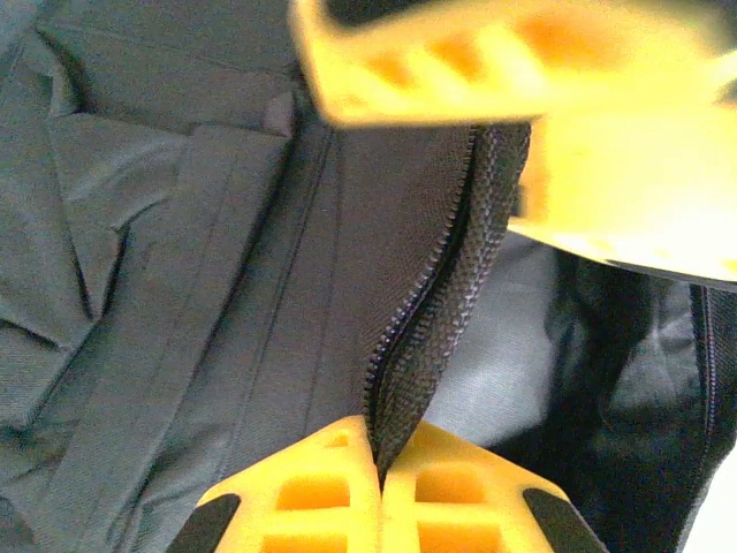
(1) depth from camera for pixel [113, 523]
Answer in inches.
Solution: about 7.4 inches
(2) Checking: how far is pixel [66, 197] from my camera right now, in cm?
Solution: about 21.7 centimetres
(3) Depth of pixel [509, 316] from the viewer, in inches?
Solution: about 9.4 inches
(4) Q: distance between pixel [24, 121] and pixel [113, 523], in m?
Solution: about 0.203 metres
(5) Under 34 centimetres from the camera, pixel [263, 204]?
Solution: yes
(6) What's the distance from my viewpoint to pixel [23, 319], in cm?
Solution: about 21.2 centimetres
